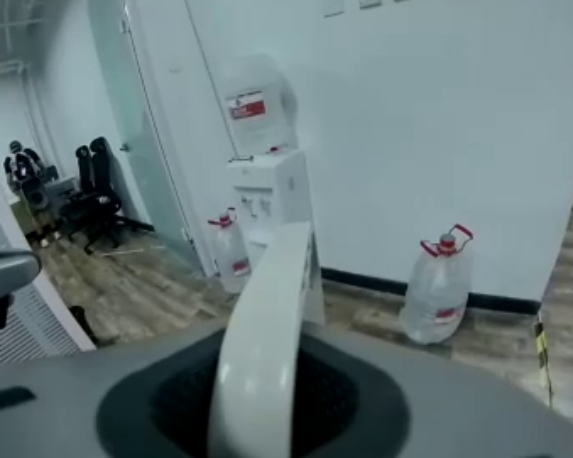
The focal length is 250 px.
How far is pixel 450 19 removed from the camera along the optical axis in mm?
617

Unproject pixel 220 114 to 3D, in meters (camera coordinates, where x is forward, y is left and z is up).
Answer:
(1.305, 0.368, 0.638)

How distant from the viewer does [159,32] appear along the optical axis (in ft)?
3.434

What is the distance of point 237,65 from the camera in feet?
2.887

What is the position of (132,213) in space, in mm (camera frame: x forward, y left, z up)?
(2657, 1764, 141)

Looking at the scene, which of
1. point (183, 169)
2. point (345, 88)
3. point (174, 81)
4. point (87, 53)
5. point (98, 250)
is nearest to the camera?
point (345, 88)

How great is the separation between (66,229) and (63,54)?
226.3 centimetres

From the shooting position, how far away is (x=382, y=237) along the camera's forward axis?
1227 millimetres

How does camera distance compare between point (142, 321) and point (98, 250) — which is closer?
point (142, 321)

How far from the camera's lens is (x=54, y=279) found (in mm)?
2007

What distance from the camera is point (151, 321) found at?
4.780ft

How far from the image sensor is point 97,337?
1.361 metres

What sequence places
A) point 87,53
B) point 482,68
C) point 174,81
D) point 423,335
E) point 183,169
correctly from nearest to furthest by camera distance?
point 482,68 < point 423,335 < point 174,81 < point 183,169 < point 87,53

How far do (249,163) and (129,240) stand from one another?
2.122 m

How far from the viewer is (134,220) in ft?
8.977

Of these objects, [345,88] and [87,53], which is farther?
[87,53]

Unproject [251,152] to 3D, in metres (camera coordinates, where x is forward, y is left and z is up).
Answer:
(1.102, 0.159, 0.340)

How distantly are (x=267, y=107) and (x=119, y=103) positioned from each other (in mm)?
1268

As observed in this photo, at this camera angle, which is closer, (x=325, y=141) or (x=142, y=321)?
(x=325, y=141)

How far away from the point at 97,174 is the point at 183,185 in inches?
71.87

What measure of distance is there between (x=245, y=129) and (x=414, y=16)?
0.793 metres

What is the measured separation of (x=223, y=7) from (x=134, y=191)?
2017 millimetres

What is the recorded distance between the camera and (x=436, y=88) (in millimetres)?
773
